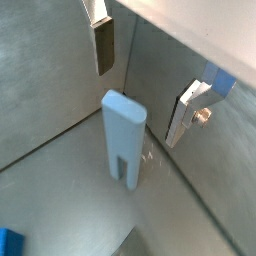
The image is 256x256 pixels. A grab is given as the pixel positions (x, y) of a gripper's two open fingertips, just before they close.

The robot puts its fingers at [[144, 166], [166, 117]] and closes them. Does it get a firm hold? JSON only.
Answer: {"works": false, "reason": "slips"}

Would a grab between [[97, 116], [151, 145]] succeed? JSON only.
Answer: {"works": true}

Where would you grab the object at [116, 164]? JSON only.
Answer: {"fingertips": [[93, 124], [153, 129]]}

